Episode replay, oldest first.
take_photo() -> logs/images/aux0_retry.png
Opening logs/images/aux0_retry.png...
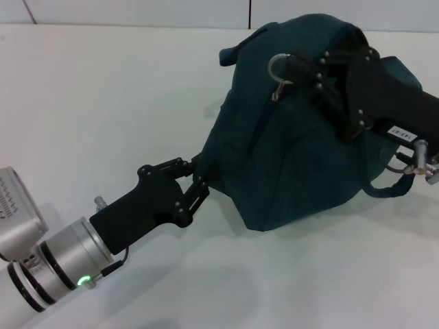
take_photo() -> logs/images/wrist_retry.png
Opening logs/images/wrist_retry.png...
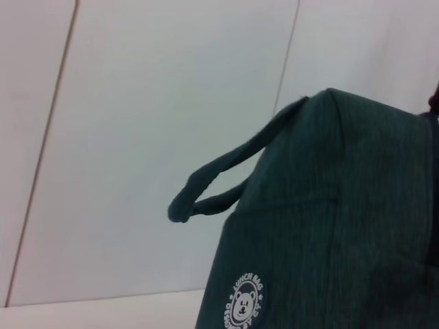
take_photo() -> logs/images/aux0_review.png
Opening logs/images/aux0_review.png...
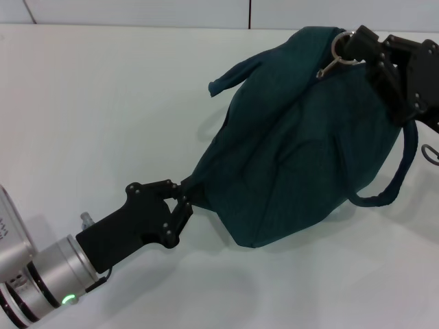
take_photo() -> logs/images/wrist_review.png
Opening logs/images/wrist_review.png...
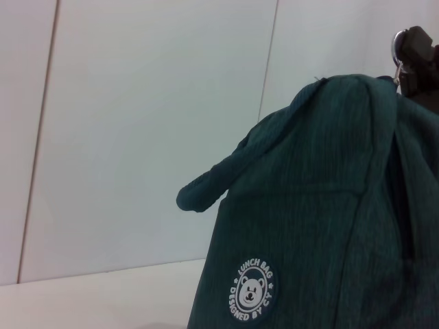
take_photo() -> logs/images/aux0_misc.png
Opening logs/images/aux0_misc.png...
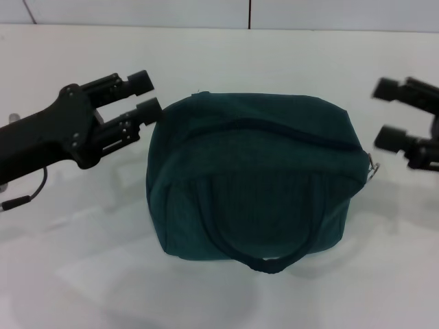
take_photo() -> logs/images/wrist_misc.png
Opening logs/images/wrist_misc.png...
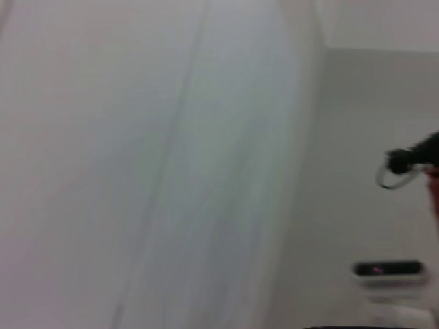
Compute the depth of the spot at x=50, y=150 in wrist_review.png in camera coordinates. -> 46.2 centimetres
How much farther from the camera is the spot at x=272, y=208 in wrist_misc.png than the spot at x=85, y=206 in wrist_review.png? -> 87.9 centimetres
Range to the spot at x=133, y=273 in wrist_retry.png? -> 55.0 centimetres
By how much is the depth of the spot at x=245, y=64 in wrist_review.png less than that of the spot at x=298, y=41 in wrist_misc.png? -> 66.6 centimetres
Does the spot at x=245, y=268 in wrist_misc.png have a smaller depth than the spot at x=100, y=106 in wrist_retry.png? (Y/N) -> N
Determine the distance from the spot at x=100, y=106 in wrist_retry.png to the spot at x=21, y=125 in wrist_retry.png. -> 8.9 centimetres
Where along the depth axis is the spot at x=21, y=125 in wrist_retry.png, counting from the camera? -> 41.6 centimetres
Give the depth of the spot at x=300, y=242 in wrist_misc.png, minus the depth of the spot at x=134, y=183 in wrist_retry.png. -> 115.5 centimetres
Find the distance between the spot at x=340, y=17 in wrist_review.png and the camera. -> 85.9 centimetres
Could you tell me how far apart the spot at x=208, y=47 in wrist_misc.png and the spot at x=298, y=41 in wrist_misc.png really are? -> 62.2 centimetres
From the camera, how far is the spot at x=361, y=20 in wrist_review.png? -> 92.3 centimetres
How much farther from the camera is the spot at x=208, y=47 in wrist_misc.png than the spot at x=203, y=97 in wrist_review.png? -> 19.1 centimetres
